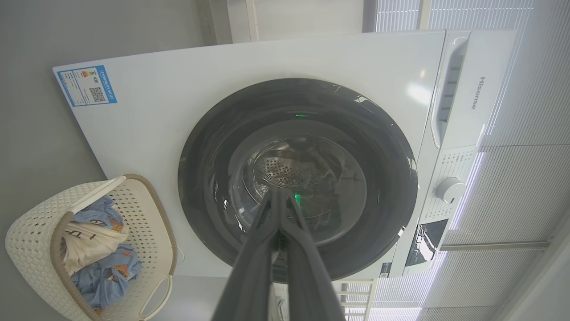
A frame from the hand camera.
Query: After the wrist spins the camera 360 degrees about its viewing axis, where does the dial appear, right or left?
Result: Right.
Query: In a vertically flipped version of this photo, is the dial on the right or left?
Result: Right.
